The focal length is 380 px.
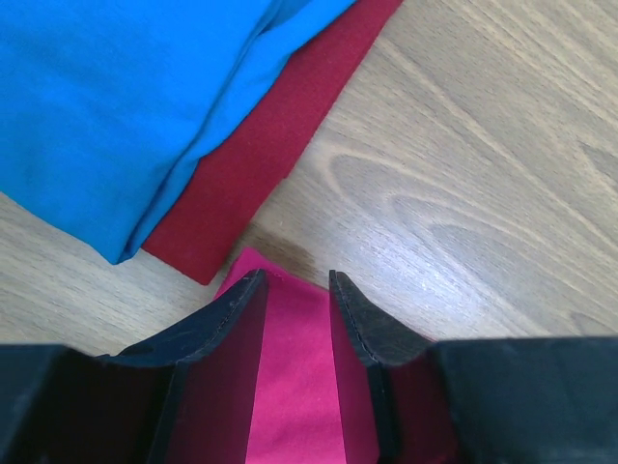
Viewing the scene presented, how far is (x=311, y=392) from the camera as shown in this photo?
177mm

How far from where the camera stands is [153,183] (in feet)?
0.436

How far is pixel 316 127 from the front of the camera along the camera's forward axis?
0.503 ft

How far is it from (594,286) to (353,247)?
5.29 inches

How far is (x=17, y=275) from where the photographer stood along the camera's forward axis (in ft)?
0.496

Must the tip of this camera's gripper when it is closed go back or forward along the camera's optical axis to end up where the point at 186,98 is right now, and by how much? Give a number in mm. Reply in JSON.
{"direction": "back", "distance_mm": 21}

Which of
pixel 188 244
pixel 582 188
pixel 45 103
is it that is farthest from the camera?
pixel 582 188

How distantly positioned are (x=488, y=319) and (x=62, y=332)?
196 millimetres

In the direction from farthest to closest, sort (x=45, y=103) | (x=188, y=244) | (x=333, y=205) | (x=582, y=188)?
(x=582, y=188)
(x=333, y=205)
(x=188, y=244)
(x=45, y=103)

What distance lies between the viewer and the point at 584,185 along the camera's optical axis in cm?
19.0

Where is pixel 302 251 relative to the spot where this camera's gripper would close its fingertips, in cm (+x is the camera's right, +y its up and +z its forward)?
(0.2, 1.0, 2.0)

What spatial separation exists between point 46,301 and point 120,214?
0.059 m

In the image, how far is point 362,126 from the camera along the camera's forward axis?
16.7 centimetres

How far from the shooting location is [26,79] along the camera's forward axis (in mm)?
116

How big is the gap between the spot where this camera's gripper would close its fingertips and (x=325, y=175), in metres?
0.049

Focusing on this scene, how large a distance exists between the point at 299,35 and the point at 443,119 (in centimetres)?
7.8

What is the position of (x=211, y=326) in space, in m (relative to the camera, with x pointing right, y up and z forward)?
(-0.026, -0.023, 0.100)

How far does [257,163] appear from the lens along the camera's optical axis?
0.148 m

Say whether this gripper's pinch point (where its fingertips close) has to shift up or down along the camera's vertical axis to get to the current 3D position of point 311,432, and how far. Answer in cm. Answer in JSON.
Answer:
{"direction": "down", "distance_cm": 7.7}

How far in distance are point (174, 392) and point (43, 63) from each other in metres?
0.112

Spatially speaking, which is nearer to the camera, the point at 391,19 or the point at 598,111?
the point at 391,19

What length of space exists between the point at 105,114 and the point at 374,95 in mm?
107

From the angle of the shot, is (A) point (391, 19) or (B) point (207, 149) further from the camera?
(A) point (391, 19)

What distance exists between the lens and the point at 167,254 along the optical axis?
147 mm

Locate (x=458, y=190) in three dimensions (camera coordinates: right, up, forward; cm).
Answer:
(6.9, 2.2, 17.8)

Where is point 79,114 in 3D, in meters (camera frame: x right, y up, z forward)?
(-0.075, 0.040, 0.122)
